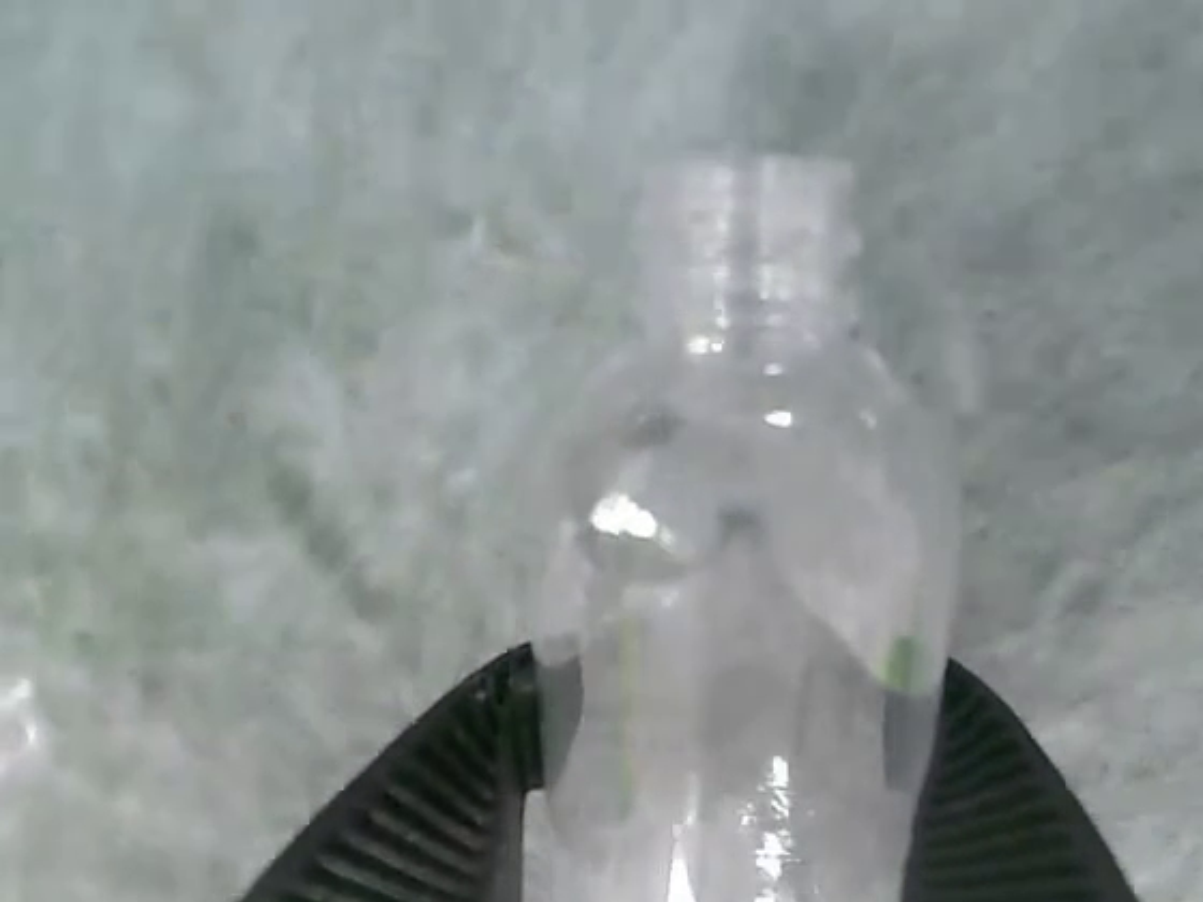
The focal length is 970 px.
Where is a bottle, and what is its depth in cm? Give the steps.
Location: (742, 634)
Endpoints: (545, 581), (949, 617)
Size in the image = √((949 - 545)² + (617 - 581)²) = 406 px
True size ≈ 4.8 cm
Depth = focal length × true size / size in the image = 970 × 4.8 / 406 = 11.5 cm
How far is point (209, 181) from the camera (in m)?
0.103
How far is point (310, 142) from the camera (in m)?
0.101
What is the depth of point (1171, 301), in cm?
10.4
